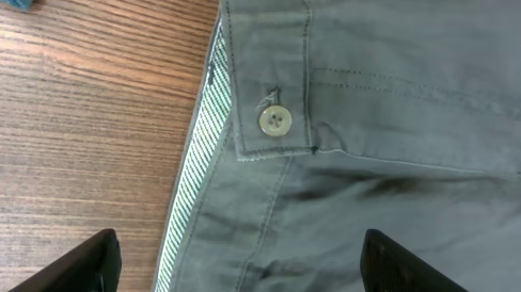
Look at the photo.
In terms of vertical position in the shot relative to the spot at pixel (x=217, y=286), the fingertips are further up.
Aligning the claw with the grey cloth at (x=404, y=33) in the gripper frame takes 0.08 m to the right and 0.04 m up.
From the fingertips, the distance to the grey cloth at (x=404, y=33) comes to 0.14 m.
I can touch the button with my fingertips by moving 0.02 m to the right, 0.00 m up and 0.08 m forward.
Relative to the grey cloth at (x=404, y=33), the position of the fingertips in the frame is lower.
